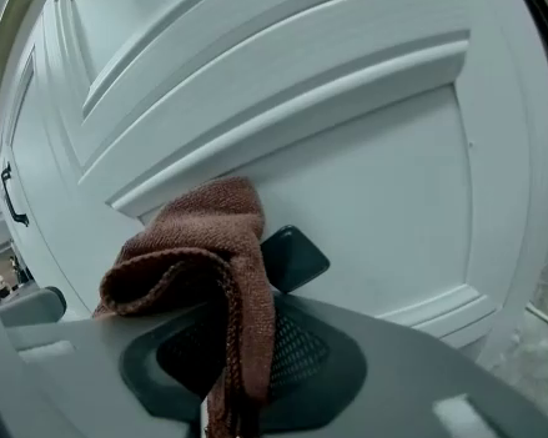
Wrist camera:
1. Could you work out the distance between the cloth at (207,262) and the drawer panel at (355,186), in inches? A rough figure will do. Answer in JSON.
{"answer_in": 3}
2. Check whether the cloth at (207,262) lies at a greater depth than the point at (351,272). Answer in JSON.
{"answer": false}
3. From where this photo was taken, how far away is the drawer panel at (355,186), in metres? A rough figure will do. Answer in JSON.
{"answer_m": 0.09}
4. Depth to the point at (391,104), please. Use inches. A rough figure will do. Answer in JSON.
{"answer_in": 3}
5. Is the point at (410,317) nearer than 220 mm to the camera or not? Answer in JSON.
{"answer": true}
